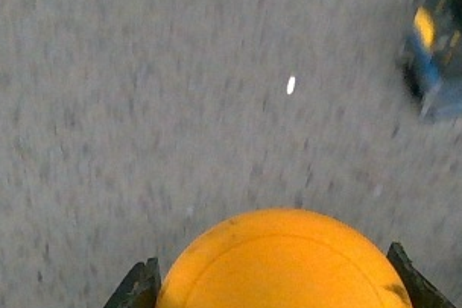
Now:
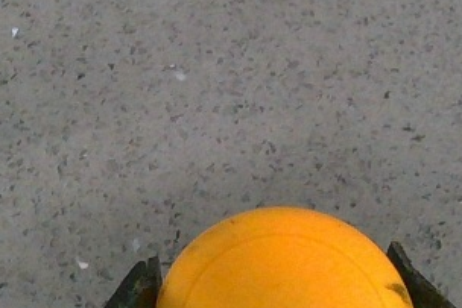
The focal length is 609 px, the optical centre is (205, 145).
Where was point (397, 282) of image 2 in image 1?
on the gripper
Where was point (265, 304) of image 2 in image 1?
moved
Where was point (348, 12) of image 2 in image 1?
out of view
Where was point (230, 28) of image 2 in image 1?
out of view
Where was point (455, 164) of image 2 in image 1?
out of view
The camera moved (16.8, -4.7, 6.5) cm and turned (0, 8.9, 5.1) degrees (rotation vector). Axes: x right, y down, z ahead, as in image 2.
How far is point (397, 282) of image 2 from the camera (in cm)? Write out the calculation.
In image 1: it moves with the camera, so can't triangulate
Depth by eye ≈ 8.5 cm
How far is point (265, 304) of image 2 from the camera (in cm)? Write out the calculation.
In image 1: it moved, so can't triangulate
Depth by eye ≈ 8.2 cm
